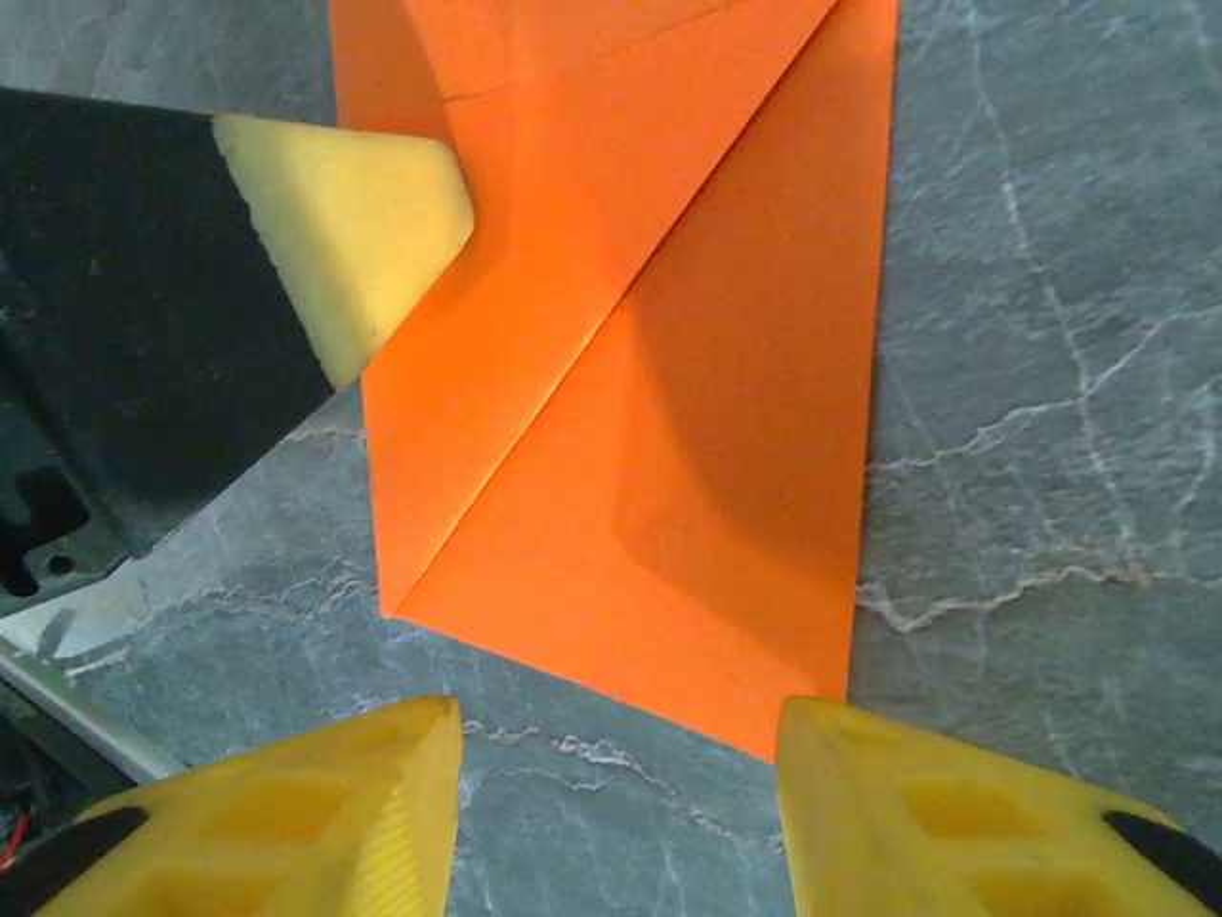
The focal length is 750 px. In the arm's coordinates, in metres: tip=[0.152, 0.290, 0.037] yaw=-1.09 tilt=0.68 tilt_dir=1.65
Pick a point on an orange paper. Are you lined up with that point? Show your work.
Orange paper: pixel (652, 545)
Going straight down, the gripper lands at: (712, 662)
Offset right in the picture ≈ -0.010 m
Offset up in the picture ≈ 0.017 m
Picture right, in the arm's axes = (cos(yaw), sin(yaw)) = (cos(-1.09), sin(-1.09)) = (0.462, -0.887)
Picture up, in the arm's axes = (-sin(yaw), cos(yaw)) = (0.887, 0.462)
Move = offset right × picture right + offset up × picture up = -0.010 × (0.462, -0.887) + 0.017 × (0.887, 0.462) = (0.010, 0.017) m
New position = tip + move = (0.152, 0.290) + (0.010, 0.017) = (0.162, 0.307) m
Length of the move = √(0.010² + 0.017²) = 0.01972 m
Lined up (within 0.02 m)? 0.01972 < 0.02, so yes
